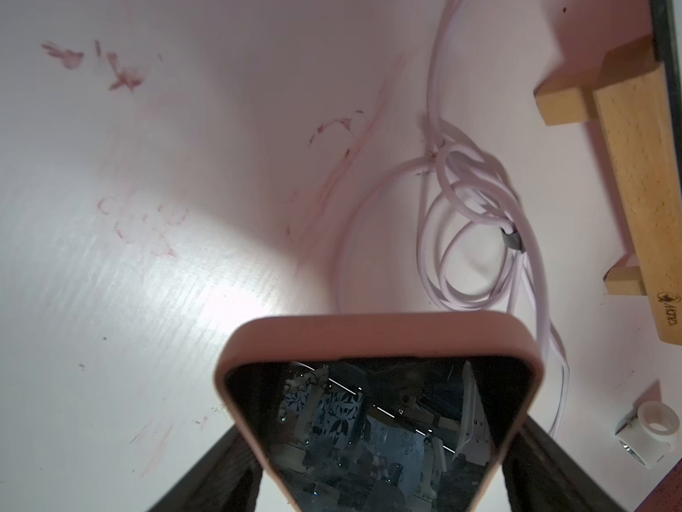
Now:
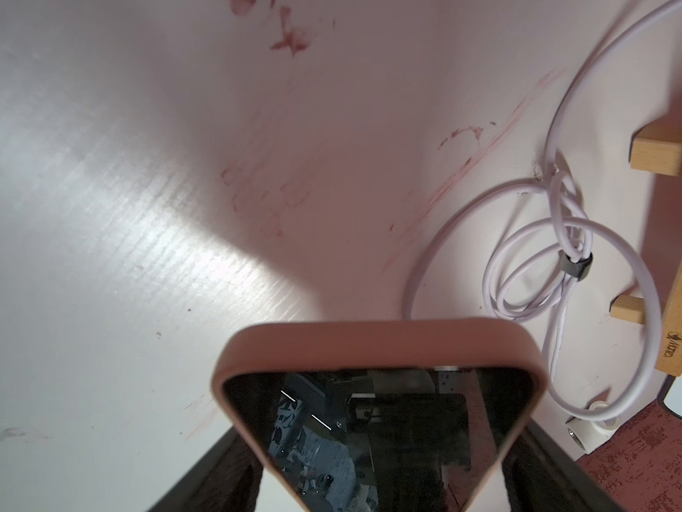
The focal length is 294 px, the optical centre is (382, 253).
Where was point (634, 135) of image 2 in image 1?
[535, 92]
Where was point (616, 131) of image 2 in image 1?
[515, 93]
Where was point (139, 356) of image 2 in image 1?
[69, 390]
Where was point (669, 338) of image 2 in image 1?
[661, 300]
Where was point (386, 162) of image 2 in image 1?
[258, 168]
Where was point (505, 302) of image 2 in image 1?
[456, 292]
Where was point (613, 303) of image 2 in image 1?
[605, 278]
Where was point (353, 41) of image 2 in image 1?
[184, 69]
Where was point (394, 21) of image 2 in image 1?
[218, 44]
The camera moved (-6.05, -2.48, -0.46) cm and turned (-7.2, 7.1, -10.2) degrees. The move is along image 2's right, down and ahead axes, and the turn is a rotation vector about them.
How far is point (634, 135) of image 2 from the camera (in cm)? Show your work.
In image 1: (535, 92)
Lens distortion: small, but non-square pixels can throw off triangulation
Depth by eye ≈ 16.1 cm
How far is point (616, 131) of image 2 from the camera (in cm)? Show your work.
In image 1: (515, 93)
Lens distortion: small, but non-square pixels can throw off triangulation
Depth by eye ≈ 15.4 cm
